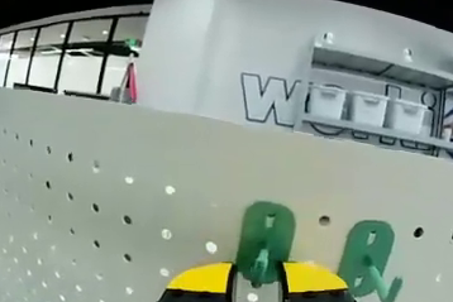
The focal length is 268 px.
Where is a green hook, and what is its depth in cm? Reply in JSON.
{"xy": [263, 244], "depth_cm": 12.3}
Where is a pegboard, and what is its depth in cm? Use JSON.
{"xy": [76, 206], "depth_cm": 14.2}
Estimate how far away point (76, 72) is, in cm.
335.9
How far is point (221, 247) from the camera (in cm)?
12.8
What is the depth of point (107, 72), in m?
3.271
